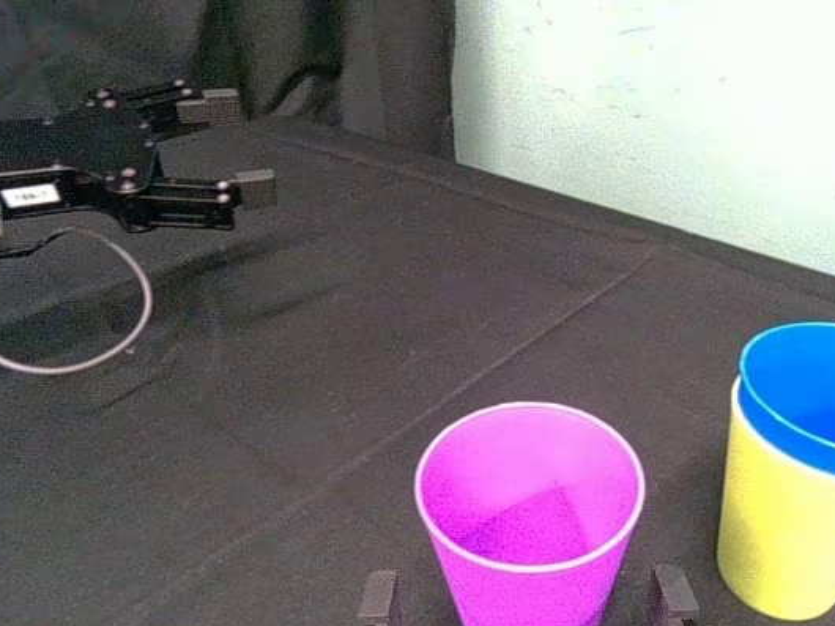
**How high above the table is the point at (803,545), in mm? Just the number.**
49

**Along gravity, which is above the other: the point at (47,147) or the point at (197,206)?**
point at (47,147)

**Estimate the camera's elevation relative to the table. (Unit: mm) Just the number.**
213

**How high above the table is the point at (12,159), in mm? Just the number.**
126

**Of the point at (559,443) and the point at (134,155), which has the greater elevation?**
point at (134,155)

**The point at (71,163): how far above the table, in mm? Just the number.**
121

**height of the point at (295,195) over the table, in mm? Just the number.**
0

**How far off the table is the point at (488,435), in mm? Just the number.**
74

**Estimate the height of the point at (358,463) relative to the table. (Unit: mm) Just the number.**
0

